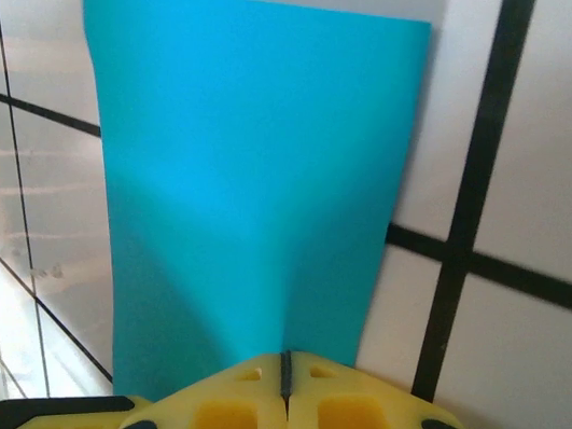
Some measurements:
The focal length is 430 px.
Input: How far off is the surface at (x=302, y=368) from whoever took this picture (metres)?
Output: 0.080m
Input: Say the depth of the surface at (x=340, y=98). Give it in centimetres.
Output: 7.1cm
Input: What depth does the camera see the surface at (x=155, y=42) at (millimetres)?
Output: 100mm
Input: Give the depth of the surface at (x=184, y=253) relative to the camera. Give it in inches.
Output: 4.4in
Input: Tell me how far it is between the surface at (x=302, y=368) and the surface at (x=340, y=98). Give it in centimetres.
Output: 5.0cm
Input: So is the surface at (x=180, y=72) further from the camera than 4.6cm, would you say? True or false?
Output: true
